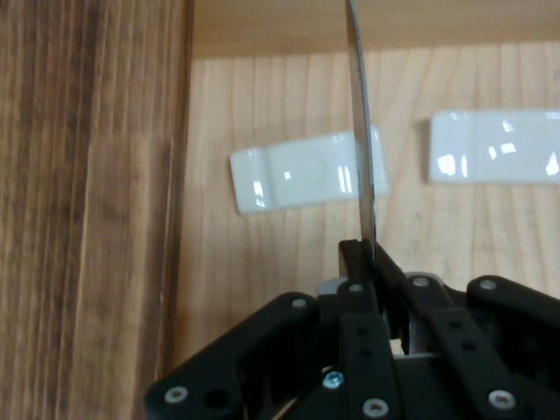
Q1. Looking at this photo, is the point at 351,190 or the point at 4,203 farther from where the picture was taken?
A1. It's the point at 351,190.

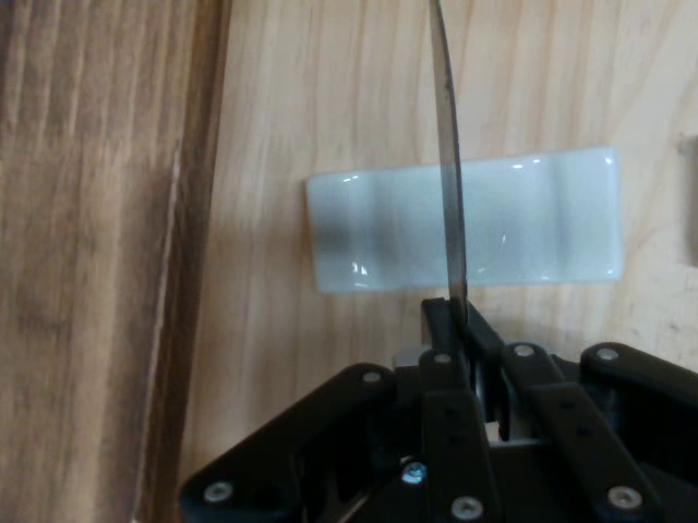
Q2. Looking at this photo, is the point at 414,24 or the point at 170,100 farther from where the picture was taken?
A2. It's the point at 414,24.

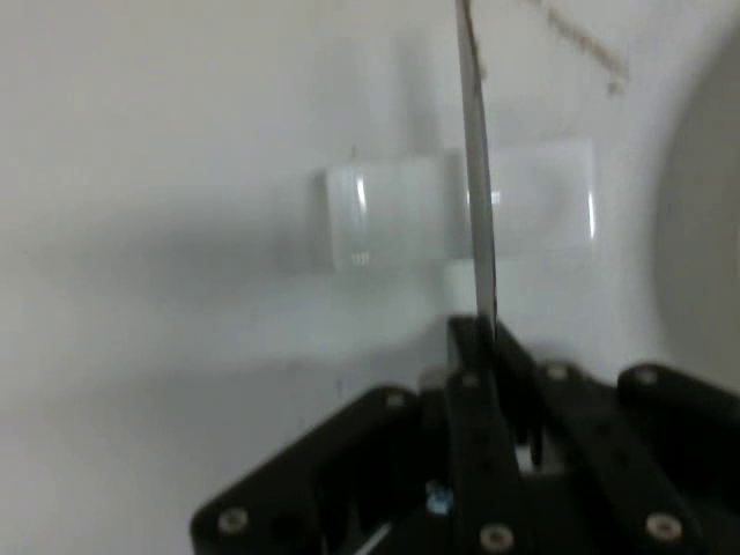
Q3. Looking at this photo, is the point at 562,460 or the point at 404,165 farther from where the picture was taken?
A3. It's the point at 404,165.

